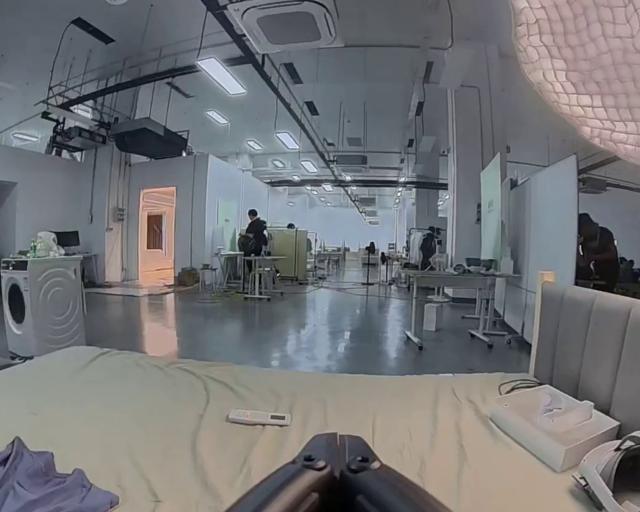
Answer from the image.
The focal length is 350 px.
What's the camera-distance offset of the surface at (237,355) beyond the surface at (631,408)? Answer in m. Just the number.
2.51
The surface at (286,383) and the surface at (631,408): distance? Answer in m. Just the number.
0.99
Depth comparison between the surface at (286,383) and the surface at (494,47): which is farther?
surface at (494,47)
